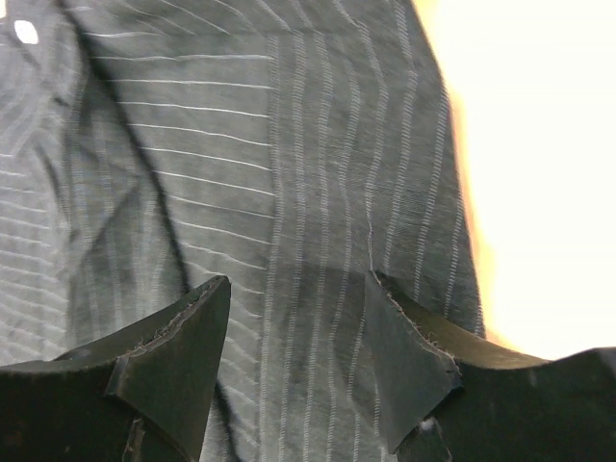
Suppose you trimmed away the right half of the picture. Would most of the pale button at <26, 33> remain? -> yes
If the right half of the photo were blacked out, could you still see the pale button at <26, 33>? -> yes
